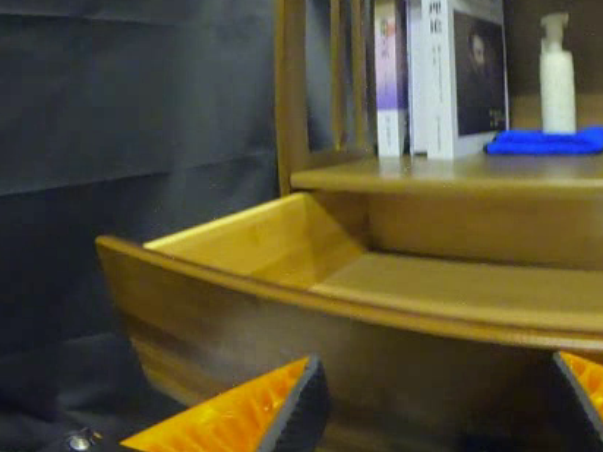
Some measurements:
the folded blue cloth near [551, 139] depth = 495 mm
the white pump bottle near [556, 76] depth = 511 mm
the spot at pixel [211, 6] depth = 1042 mm
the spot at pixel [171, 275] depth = 258 mm
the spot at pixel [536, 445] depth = 153 mm
